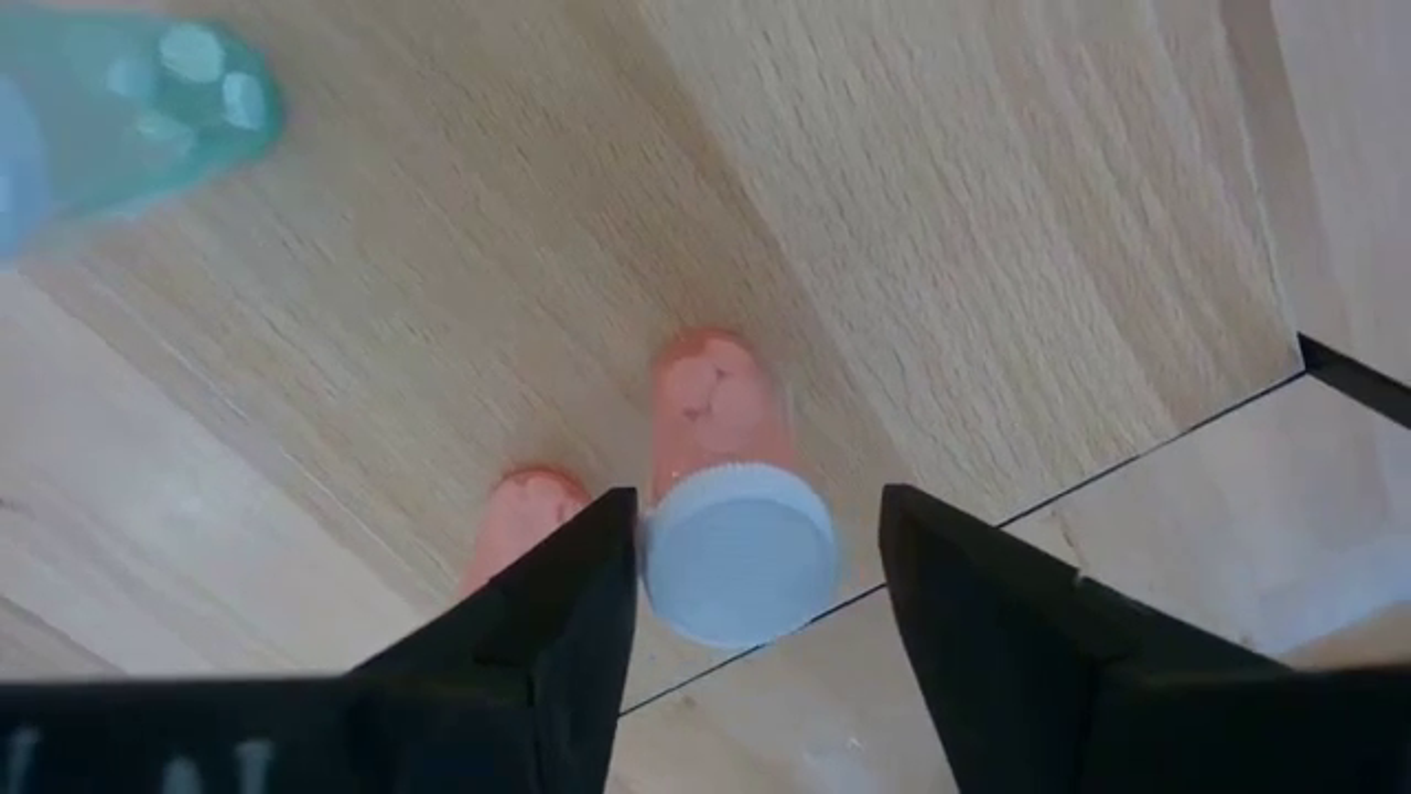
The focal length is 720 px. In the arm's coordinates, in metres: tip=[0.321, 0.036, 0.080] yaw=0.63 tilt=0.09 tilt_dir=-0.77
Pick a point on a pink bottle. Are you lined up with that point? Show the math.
Pink bottle: at (726, 497)
Spot straight below the gripper: (770, 514)
Gap right in the image ≈ -0.008 m
Gap up in the image ≈ 0.013 m
Image right, in the arm's axes = (cos(yaw), sin(yaw)) = (cos(0.63), sin(0.63)) = (0.808, 0.589)
Image up, in the arm's axes = (-sin(yaw), cos(yaw)) = (-0.589, 0.808)
Move = gap right * image right + gap up * image up = -0.008 * (0.808, 0.589) + 0.013 * (-0.589, 0.808) = (-0.014, 0.006) m
Target = tip + move = (0.321, 0.036) + (-0.014, 0.006) = (0.307, 0.042) m
Length of the move = sqrt((-0.014)^2 + 0.006^2) = 0.015 m
Lined up (within 0.02 m)? 0.015 < 0.02, so yes
